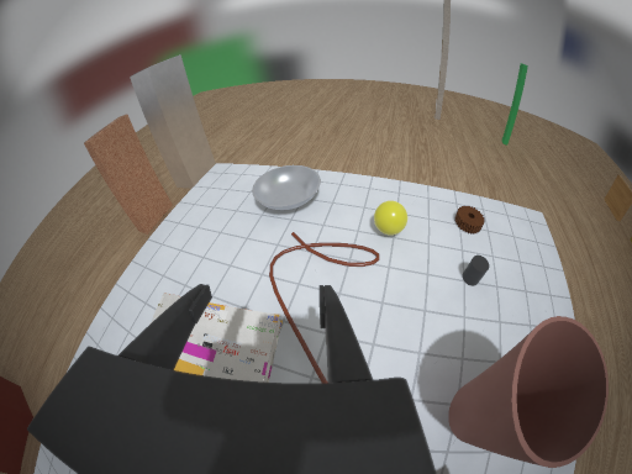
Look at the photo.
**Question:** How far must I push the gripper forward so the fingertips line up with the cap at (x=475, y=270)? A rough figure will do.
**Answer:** Roughly 8 cm.

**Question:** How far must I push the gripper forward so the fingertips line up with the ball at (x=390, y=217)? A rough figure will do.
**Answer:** Roughly 15 cm.

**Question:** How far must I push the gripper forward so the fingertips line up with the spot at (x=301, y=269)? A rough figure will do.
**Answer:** Roughly 13 cm.

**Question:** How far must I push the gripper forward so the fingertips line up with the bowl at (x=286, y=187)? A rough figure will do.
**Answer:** Roughly 26 cm.

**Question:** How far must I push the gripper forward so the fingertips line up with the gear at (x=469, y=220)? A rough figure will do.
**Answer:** Roughly 16 cm.

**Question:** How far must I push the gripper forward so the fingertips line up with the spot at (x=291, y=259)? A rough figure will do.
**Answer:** Roughly 15 cm.

